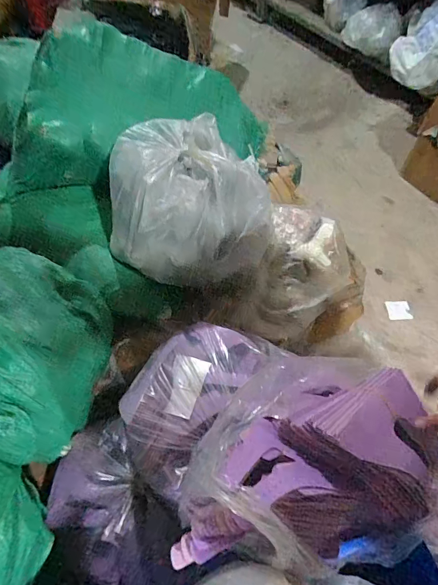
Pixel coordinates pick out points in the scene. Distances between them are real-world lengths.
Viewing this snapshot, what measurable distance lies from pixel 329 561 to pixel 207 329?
1.488 feet

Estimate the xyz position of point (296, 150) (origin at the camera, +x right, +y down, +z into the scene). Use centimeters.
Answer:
(38.1, -69.9, 183.4)

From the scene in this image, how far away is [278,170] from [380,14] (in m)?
1.631

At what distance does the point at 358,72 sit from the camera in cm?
213.9

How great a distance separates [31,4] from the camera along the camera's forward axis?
1.577m

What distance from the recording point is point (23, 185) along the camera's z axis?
3.479ft

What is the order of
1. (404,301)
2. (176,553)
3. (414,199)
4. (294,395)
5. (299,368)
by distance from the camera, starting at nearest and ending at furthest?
(176,553) < (294,395) < (299,368) < (404,301) < (414,199)

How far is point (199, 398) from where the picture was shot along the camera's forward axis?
27.14 inches

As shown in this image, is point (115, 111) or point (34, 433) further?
point (115, 111)

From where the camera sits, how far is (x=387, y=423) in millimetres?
499

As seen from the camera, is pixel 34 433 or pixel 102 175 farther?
pixel 102 175

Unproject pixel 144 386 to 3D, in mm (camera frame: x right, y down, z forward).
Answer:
(-145, 181, 723)

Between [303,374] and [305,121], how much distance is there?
2128 mm

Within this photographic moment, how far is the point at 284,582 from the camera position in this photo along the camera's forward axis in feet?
1.293

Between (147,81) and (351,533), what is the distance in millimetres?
1136

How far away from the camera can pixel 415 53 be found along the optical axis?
6.110ft

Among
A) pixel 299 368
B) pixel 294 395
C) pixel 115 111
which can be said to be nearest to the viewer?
pixel 294 395

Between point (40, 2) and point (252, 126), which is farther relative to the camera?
point (40, 2)

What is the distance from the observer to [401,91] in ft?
7.258

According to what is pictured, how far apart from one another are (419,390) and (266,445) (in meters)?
1.011

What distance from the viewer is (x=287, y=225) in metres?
0.940

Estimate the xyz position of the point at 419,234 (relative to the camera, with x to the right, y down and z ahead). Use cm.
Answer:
(88.6, -25.3, 164.3)

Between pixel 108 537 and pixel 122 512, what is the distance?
49 millimetres
